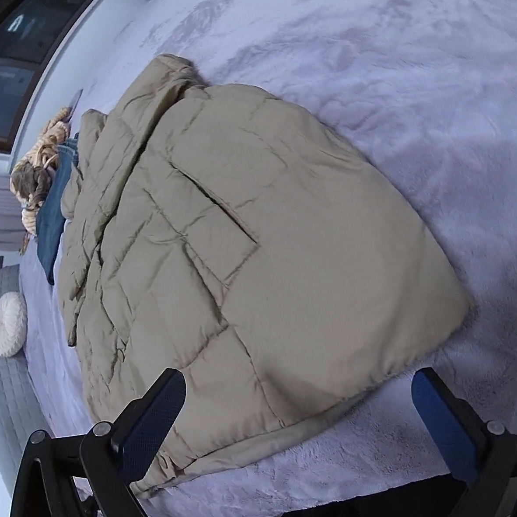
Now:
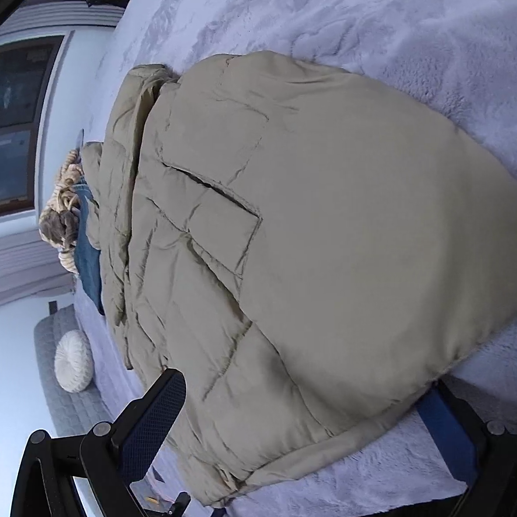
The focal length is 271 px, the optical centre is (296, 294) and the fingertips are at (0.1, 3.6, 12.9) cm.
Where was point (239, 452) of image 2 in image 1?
[190, 437]
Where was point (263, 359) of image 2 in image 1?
[234, 357]
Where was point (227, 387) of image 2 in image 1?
[190, 378]
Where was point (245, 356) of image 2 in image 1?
[215, 353]
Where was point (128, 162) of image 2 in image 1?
[133, 147]
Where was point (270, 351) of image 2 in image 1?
[242, 352]
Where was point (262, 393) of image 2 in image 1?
[226, 386]
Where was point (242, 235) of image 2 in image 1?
[239, 254]
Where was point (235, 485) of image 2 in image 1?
[173, 473]
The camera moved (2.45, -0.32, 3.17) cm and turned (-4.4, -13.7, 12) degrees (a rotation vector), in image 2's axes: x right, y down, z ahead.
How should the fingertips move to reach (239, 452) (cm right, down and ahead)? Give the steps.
Same point in image 1: (190, 437)
Lens distortion: too large to triangulate
Depth by eye ~ 15.7 cm
Right of the camera ~ -3.8 cm
Down from the camera ~ 10.6 cm
From the fingertips = (right, down, depth) - fingertips = (-3.8, 10.6, 15.7) - (0.1, 3.6, 12.9) = (-3.9, 7.0, 2.8) cm
Between the fingers? no
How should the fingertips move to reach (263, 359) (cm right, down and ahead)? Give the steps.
Same point in image 1: (234, 357)
Lens distortion: small
With the camera's turn undone = (234, 357) rotated by (4.4, 13.7, -12) degrees = (312, 339)
Parallax in x = 312 - 263 = 49 px
Pixels from centre = 312 - 296 = 16 px
Depth = (focal length * move right - pixels from centre * move ahead) / parallax = (271 * 2.45 - 16 * 3.17) / 49 = (663.95 - 50.72) / 49 = 613.23 / 49 = 12.5 cm
Right of the camera = (x - centre x) * depth / focal length = (263 - 296) * 12.5 / 271 = -1.5 cm
Down from the camera = (y - centre y) * depth / focal length = (359 - 294) * 12.5 / 271 = 3.0 cm
From the fingertips = (right, down, depth) - fingertips = (-1.5, 3.0, 12.5) - (0.1, 3.6, 12.9) = (-1.6, -0.6, -0.4) cm
Between the fingers? yes
